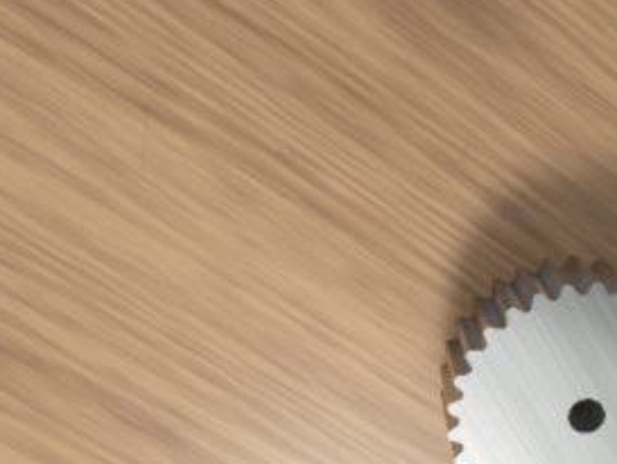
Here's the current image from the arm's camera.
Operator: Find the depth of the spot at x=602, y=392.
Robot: 16.3 cm
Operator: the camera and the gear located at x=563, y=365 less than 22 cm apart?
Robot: Yep
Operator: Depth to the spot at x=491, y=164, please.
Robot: 17.5 cm
